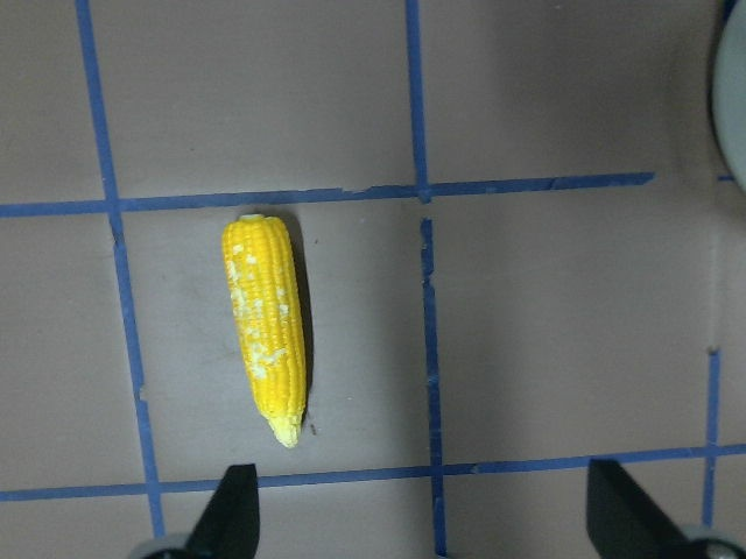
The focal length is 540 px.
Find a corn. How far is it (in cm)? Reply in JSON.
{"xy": [258, 255], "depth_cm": 37.8}
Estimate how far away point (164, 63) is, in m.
0.383
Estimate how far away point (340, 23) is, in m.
0.376
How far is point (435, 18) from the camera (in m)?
0.375
